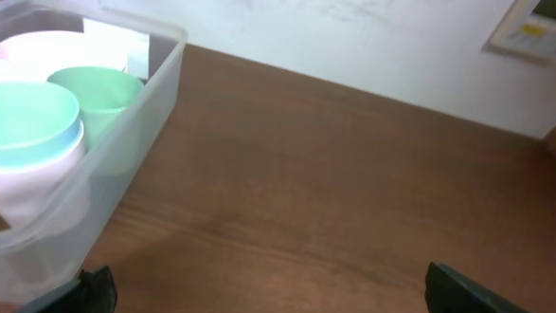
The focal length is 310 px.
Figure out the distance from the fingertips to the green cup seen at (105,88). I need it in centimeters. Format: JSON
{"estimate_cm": 26.7}
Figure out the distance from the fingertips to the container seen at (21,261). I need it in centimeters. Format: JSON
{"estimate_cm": 14.8}
